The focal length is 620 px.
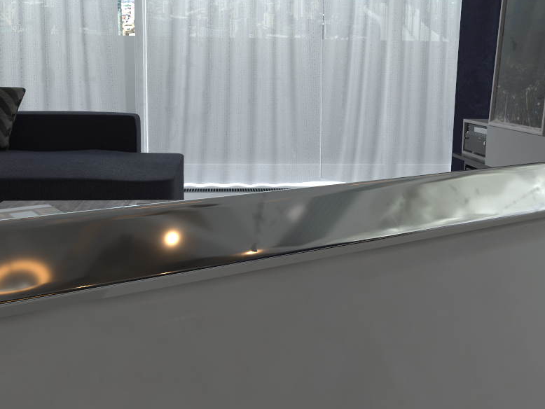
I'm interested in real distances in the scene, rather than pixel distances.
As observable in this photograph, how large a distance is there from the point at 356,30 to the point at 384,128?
670 millimetres

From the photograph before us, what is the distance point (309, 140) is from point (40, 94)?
5.71 feet

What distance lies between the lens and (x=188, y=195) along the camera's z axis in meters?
3.72

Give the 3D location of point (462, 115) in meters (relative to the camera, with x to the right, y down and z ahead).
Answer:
(1.27, -0.59, 4.07)

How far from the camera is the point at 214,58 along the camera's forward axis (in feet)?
12.6

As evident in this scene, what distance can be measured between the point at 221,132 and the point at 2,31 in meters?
1.48

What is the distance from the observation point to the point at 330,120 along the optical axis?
4.03 m

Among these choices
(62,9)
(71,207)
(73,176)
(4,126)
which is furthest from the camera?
(62,9)

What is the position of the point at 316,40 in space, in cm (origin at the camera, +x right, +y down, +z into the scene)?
(28, -105, 389)

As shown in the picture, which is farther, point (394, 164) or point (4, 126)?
point (394, 164)

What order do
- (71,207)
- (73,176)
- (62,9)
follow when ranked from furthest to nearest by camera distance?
1. (62,9)
2. (73,176)
3. (71,207)

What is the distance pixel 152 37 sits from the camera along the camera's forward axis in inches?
150

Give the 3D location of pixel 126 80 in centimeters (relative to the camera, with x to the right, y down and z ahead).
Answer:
(-96, -81, 401)

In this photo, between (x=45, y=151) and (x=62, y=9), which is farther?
(x=62, y=9)

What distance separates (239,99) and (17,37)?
1436 millimetres

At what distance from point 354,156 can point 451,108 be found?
73 centimetres

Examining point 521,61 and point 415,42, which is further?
point 415,42

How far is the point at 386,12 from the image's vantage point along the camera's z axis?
3856 millimetres

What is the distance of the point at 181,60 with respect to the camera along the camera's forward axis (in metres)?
3.88

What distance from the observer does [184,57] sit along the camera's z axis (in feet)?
12.7

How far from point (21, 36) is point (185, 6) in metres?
1.03

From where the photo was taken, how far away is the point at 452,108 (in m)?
4.09

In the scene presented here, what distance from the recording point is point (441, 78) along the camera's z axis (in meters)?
4.00
